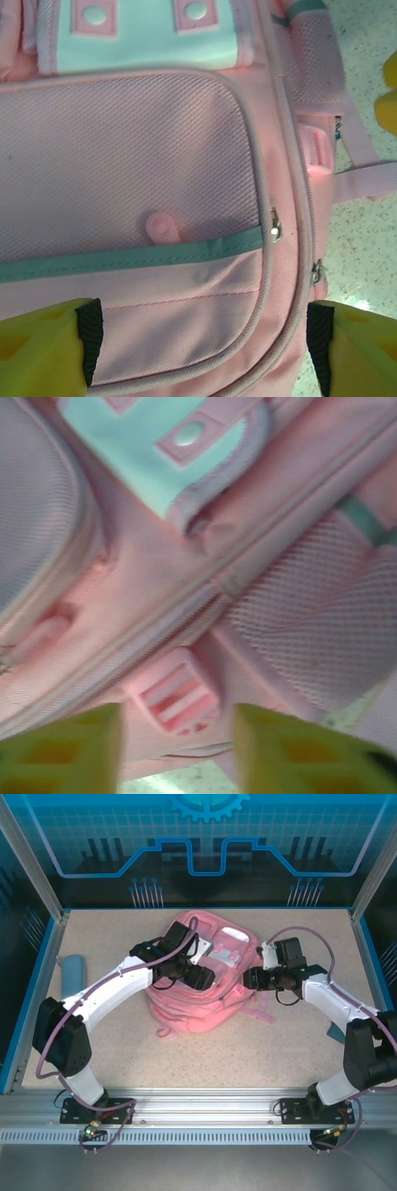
The Euclidean distance from the gripper fingertips to the side buckle near 172,699 is 0.055 meters.
